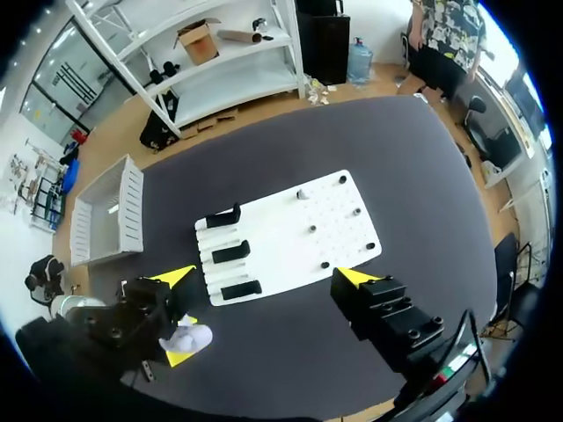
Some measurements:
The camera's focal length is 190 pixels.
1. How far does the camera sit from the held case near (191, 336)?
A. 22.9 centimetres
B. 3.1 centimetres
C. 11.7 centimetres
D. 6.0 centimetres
C
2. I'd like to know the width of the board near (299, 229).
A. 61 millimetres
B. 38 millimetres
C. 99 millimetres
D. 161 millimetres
D
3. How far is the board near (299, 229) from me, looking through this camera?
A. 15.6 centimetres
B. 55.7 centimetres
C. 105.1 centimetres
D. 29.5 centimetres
D
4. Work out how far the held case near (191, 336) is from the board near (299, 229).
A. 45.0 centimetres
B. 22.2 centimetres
B
